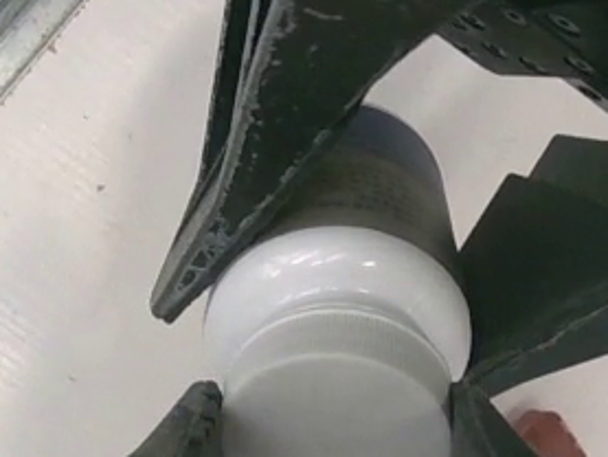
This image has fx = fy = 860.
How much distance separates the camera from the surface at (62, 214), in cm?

Maybe 28.6 centimeters.

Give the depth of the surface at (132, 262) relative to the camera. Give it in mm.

291 millimeters.

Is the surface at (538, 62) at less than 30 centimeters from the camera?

Yep

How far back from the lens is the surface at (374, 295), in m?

Its depth is about 0.145 meters.

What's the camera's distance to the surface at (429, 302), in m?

Approximately 0.148 meters.

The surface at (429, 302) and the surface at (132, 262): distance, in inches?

Around 6.5 inches, point to point.

